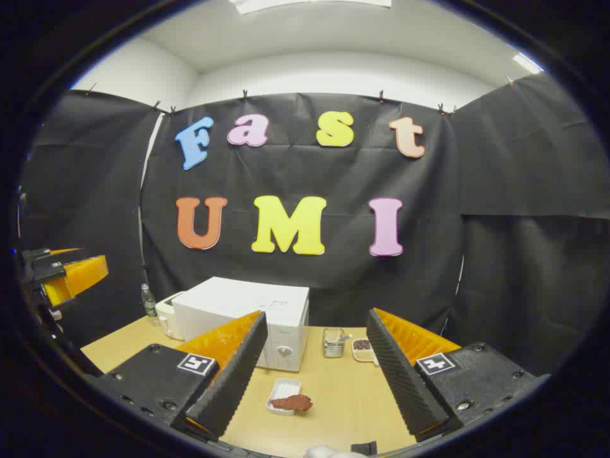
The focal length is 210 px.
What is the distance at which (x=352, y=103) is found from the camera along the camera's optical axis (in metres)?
0.90

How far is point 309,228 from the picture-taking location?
977 mm

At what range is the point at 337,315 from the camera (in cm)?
95.3

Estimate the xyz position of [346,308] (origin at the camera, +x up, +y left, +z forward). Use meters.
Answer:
(-0.460, -0.210, 0.947)

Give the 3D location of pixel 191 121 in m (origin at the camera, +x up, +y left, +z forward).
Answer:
(0.772, 0.718, 0.959)

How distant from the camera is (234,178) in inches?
38.78

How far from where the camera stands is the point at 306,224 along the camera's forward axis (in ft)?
3.21

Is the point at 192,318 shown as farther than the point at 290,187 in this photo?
No

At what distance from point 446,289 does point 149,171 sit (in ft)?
6.42

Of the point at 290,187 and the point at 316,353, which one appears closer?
the point at 316,353

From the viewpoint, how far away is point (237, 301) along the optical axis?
0.58 m

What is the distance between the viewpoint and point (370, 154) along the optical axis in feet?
3.02

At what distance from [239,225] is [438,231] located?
39.75 inches

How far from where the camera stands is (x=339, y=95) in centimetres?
90.1

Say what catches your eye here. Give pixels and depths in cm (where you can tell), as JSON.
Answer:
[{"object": "small white tray", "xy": [281, 392]}, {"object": "white appliance", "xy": [167, 314], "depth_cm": 55.0}, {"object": "table", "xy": [346, 394]}, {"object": "small glass jar", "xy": [333, 341]}, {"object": "microwave", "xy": [241, 295], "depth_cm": 62.8}]

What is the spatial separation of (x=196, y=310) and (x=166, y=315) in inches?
8.15

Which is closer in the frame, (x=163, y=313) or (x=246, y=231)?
(x=163, y=313)

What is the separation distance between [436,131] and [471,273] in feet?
2.88
